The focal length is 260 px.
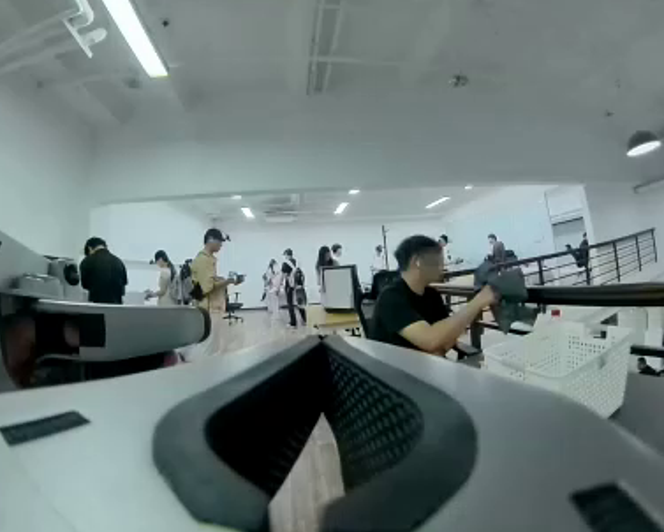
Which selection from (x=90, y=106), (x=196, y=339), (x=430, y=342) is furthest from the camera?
(x=90, y=106)

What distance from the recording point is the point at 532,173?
315.8 cm

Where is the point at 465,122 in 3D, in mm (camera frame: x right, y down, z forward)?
(1824, -1842, 2945)

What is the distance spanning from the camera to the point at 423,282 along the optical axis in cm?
136.4

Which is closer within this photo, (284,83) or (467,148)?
(284,83)

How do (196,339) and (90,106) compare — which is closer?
(196,339)

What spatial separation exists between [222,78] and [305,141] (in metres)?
1.205

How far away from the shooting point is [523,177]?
3.148 m

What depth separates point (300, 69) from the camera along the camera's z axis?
7.406 ft

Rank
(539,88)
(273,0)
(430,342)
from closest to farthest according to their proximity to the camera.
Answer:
(430,342) < (273,0) < (539,88)

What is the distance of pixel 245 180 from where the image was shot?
269.8 centimetres

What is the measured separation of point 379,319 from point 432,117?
9.337 ft

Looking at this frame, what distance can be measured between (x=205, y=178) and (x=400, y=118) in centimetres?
245.6

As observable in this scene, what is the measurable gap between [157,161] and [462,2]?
3.654 metres

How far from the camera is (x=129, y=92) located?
211.7cm

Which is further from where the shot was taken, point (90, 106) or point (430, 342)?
point (90, 106)

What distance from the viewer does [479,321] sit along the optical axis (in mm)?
1537

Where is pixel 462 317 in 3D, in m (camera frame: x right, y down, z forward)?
(0.588, 0.252, 1.156)

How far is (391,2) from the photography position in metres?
1.576

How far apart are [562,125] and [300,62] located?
4303mm

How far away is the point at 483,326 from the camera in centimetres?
150.0

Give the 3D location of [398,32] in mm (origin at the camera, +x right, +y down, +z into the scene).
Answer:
(699, -2284, 1935)

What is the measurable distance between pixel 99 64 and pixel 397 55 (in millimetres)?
3188
